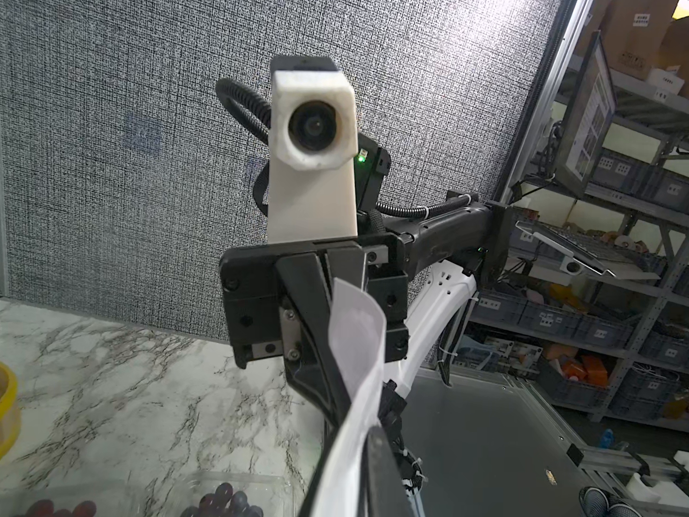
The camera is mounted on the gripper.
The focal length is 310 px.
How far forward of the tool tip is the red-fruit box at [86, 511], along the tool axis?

That'd be 100 millimeters.

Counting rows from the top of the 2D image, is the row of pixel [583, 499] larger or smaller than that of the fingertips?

The row number is larger for pixel [583, 499].

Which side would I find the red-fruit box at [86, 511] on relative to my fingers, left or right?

Left, that's it.

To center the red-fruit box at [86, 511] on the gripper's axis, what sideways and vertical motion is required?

Shift 243 millimeters left and 234 millimeters down.

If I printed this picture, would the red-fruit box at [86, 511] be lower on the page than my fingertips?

Yes.

